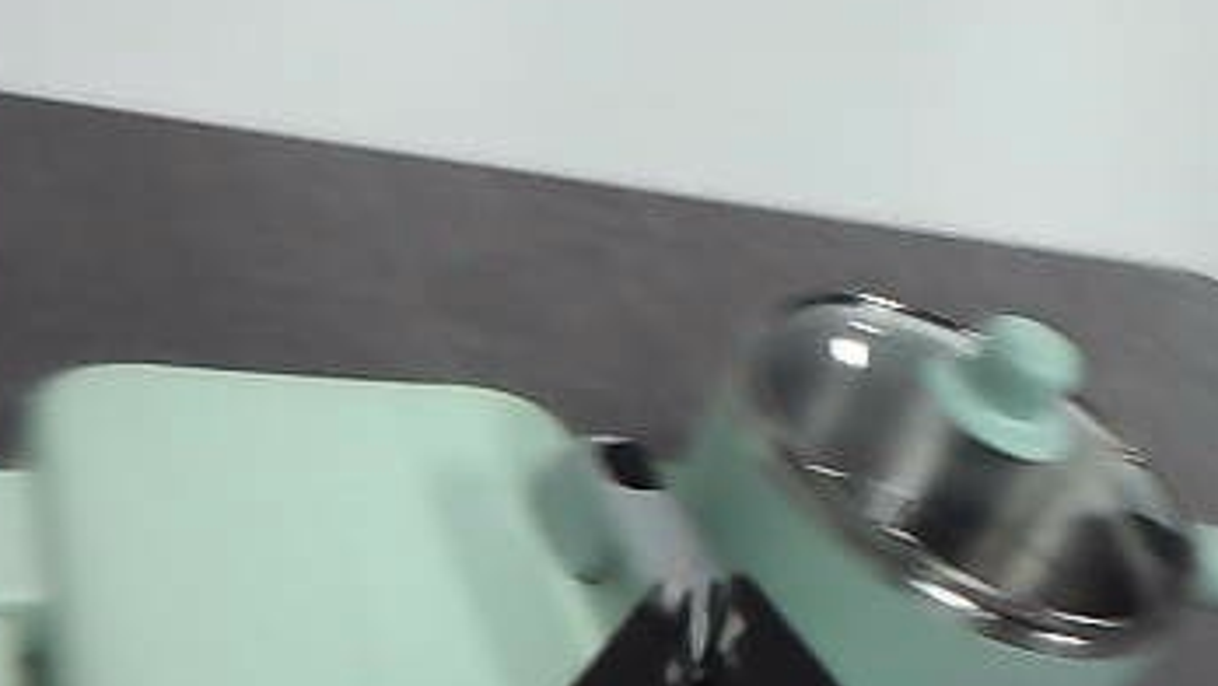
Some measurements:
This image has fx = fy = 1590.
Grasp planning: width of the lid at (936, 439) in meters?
around 0.141 m

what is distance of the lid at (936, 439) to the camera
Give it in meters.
around 0.476 m

